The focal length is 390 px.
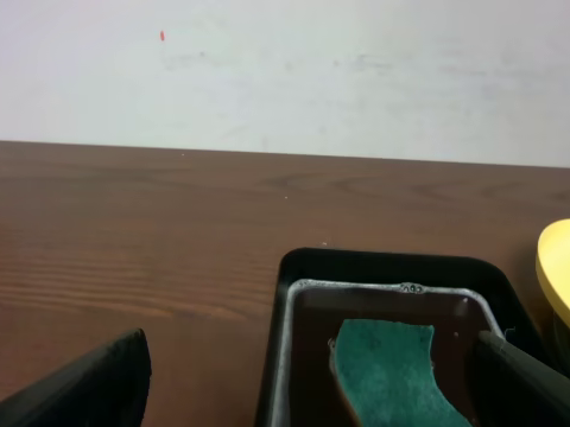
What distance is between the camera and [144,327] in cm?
31.1

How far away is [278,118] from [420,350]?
1.361 ft

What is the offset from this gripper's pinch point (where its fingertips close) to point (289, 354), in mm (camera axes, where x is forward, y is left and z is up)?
(184, 2, -68)

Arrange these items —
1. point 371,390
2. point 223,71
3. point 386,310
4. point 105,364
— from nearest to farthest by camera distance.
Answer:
point 105,364, point 371,390, point 386,310, point 223,71

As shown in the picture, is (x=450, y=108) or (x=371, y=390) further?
(x=450, y=108)

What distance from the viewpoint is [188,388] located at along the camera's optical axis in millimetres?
264

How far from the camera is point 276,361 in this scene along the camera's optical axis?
0.896 ft

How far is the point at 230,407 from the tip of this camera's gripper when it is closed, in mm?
186

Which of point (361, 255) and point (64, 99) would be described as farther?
point (64, 99)

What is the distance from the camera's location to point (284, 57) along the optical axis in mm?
537

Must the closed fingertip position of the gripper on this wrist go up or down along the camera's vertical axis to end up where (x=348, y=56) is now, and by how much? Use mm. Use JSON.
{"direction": "up", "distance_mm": 253}

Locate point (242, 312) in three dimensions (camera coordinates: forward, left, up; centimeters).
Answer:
(32.4, 3.5, -8.3)

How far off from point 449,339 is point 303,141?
387mm

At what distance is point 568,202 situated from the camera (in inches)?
19.58

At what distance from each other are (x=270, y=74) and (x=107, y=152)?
0.908ft

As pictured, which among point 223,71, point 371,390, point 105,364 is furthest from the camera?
point 223,71

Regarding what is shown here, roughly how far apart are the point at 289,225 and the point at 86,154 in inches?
14.03

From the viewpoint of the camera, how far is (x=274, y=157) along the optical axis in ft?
1.975

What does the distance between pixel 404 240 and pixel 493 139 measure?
0.291 meters

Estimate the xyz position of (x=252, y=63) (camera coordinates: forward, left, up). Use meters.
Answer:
(0.544, 0.045, 0.210)

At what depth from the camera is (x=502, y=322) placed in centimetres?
29.6

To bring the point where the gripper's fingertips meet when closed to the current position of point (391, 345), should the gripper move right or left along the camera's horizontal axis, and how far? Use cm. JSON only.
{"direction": "right", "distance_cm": 6.8}

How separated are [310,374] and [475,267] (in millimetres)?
165

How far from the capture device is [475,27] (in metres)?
0.503

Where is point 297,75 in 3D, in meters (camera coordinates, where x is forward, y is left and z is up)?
(0.548, -0.018, 0.197)

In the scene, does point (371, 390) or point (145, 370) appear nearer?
point (145, 370)

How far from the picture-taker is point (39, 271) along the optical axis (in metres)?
0.368
